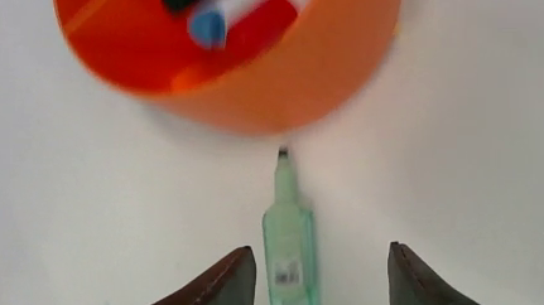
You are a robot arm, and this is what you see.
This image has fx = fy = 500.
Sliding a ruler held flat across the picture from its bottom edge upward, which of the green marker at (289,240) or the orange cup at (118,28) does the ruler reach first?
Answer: The green marker
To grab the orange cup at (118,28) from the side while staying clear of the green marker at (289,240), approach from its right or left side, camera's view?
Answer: Left
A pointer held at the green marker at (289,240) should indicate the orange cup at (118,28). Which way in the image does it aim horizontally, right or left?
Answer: Left
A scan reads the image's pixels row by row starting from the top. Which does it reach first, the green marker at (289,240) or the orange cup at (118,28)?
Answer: The orange cup
